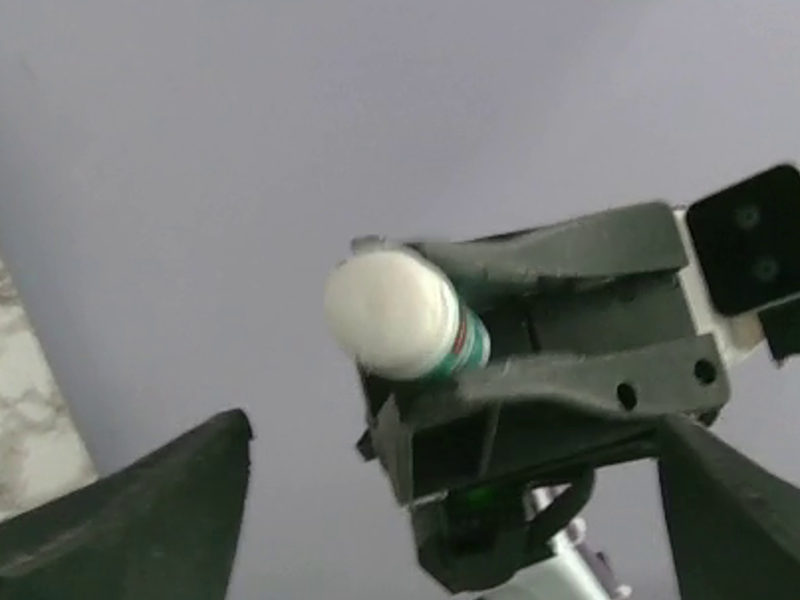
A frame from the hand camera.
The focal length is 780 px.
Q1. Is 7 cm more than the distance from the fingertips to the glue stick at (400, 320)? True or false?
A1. True

